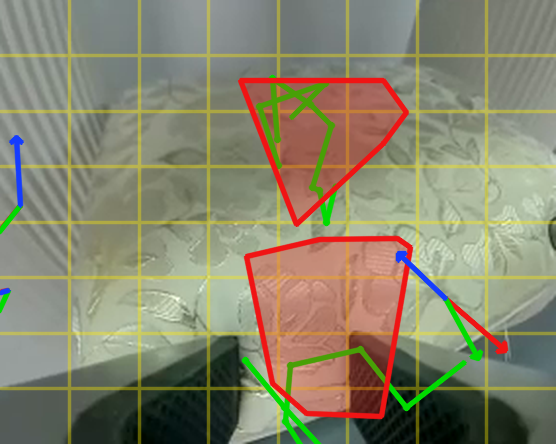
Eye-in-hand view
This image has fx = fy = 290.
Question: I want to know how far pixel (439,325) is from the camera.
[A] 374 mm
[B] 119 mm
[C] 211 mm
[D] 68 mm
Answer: B

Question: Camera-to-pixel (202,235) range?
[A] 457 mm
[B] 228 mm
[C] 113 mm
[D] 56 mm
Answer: C

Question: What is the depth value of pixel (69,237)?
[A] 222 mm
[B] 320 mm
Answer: A

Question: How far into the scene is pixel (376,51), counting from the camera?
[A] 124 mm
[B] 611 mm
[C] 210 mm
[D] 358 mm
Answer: B

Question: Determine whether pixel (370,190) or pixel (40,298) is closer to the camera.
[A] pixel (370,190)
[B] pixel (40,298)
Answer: A

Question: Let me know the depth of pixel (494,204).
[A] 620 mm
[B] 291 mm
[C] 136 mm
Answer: C

